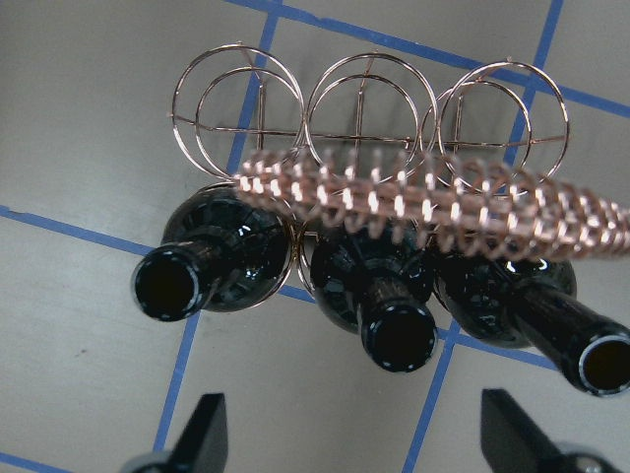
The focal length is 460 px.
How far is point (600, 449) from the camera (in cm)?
43.5
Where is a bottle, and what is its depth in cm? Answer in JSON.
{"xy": [221, 260], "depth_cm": 20.0}
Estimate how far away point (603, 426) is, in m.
0.432
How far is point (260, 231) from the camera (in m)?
0.258
